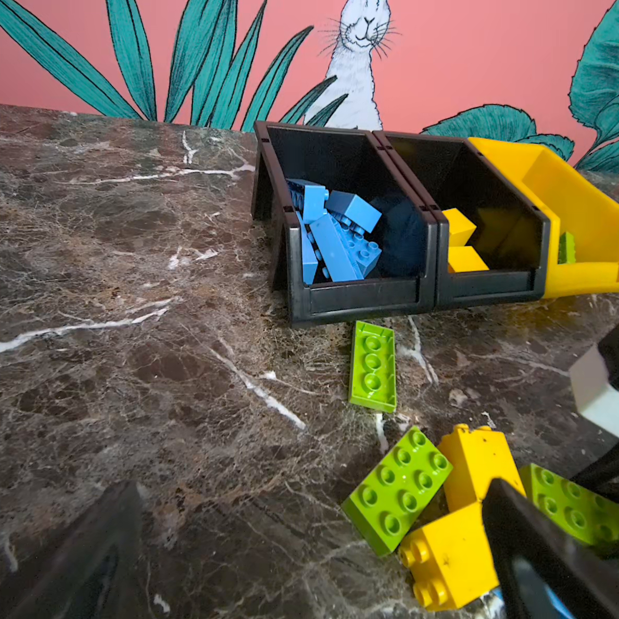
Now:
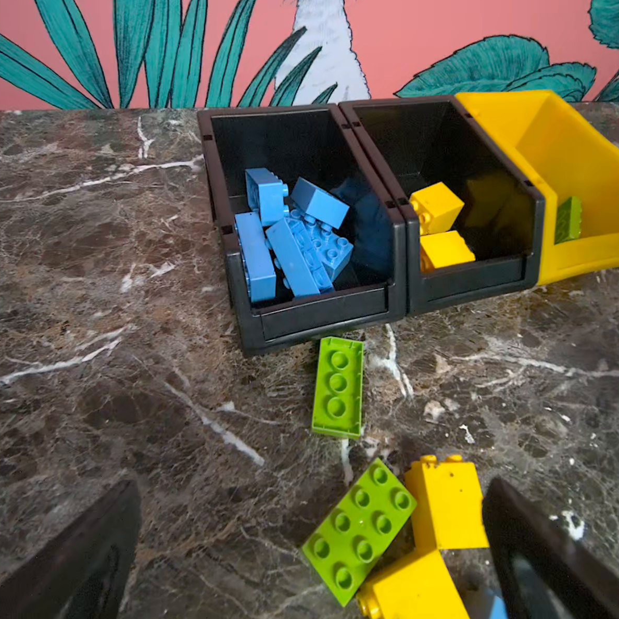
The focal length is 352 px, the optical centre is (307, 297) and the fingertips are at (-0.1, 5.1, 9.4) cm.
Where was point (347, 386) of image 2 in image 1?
[381, 366]
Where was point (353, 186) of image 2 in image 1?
[383, 200]
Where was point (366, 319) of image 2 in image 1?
[399, 307]
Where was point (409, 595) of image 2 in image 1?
[456, 538]
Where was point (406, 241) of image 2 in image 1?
[437, 239]
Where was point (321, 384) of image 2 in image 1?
[357, 362]
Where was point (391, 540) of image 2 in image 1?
[432, 496]
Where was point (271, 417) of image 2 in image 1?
[310, 388]
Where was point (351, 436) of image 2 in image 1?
[387, 408]
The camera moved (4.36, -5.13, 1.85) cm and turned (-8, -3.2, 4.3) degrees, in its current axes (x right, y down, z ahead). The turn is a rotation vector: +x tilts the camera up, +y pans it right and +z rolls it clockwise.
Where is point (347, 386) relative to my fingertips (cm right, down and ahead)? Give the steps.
Same point in image 1: (381, 366)
Lens distortion: small
With the camera's turn undone = (381, 366) rotated by (8, 3.2, -4.3) degrees = (404, 310)
Disparity in y = 310 - 386 = -76 px
Pixels from centre = 310 - 297 = 13 px
Depth = (focal length * move down - pixels from centre * move ahead) / disparity = (352 * (-5.13) - 13 * 1.85) / (-76) = (-1805.76 - 24.05) / (-76) = -1829.81 / (-76) = 24.1 cm
Right of the camera ~ 2.8 cm
Down from the camera ~ 5.7 cm
From the fingertips = (right, down, depth) - fingertips = (2.8, 5.7, 24.1) - (-0.1, 5.1, 9.4) = (2.9, 0.6, 14.7) cm
Would the fingertips close on that exact spot? no
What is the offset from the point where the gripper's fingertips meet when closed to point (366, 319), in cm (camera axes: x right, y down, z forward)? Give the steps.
Same point in image 1: (399, 307)
Lens distortion: small
With the camera's turn undone = (399, 307) rotated by (8, 3.2, -4.3) degrees = (420, 250)
Disparity in y = 250 - 319 = -69 px
Pixels from centre = 250 - 297 = -47 px
Depth = (focal length * move down - pixels from centre * move ahead) / disparity = (352 * (-5.13) - (-47) * 1.85) / (-69) = (-1805.76 - (-86.95)) / (-69) = -1718.81 / (-69) = 24.9 cm
Right of the camera = (x - centre x) * depth / focal length = (366 - 307) * 24.9 / 352 = 4.2 cm
Down from the camera = (y - centre y) * depth / focal length = (319 - 297) * 24.9 / 352 = 1.6 cm
From the fingertips = (right, down, depth) - fingertips = (4.2, 1.6, 24.9) - (-0.1, 5.1, 9.4) = (4.3, -3.5, 15.5) cm
Would the fingertips close on that exact spot? no
